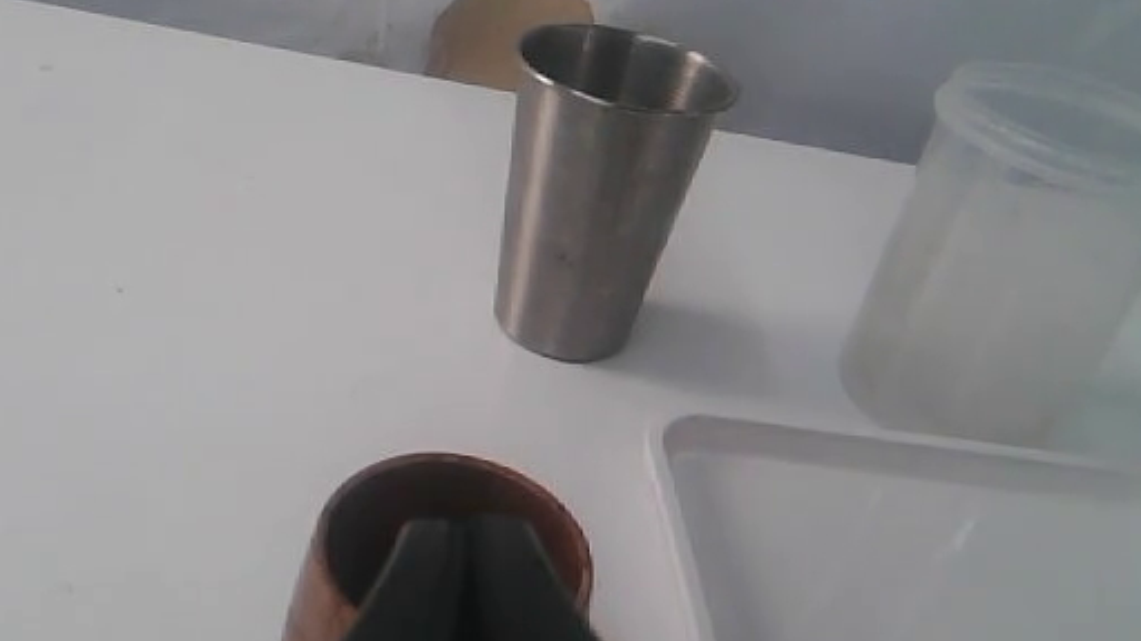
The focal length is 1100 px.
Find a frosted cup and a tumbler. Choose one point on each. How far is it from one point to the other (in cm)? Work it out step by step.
Frosted cup: pixel (1010, 262), depth ≈ 41.9 cm
Tumbler: pixel (601, 193), depth ≈ 41.8 cm
Difference across the image ≈ 15.6 cm
Depth difference = 41.9 − 41.8 = 0.1 cm
Distance = √(difference across the image² + depth difference²) = √(15.6² + 0.1²) = 15.6 cm
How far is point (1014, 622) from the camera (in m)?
0.38
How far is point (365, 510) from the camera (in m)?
0.28
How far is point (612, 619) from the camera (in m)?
0.35
